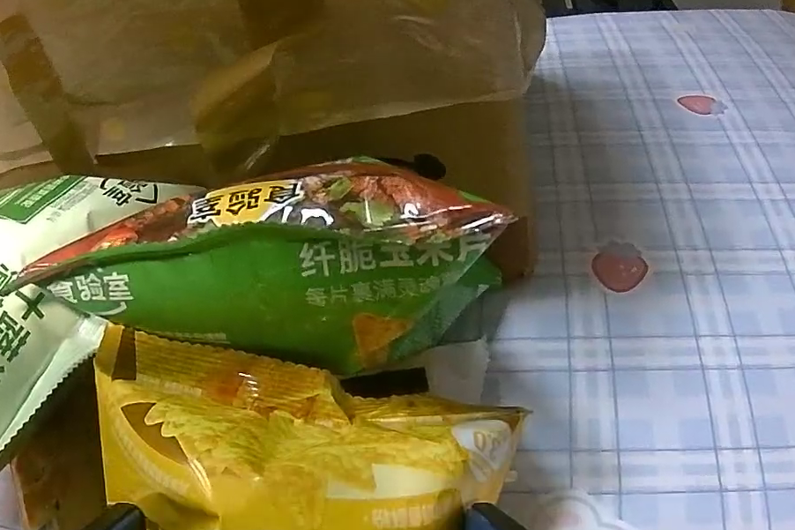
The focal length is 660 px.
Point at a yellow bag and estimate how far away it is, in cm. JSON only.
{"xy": [302, 511], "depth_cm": 11.8}
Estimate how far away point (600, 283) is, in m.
0.25
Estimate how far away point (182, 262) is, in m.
0.17
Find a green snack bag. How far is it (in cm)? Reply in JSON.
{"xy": [351, 264], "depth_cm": 16.0}
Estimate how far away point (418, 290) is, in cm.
16.5
